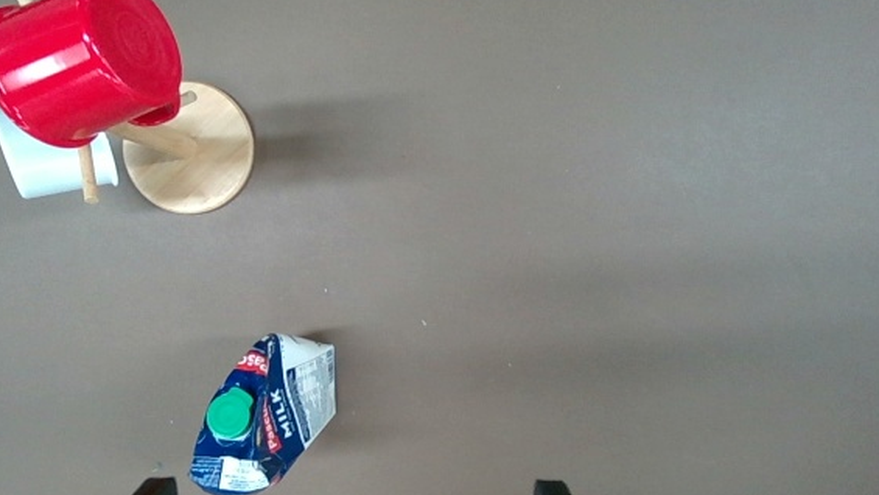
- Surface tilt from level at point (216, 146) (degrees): 1 degree
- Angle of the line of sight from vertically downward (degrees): 3 degrees
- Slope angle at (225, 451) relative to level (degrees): 10 degrees
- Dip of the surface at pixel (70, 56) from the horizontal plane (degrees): 22 degrees
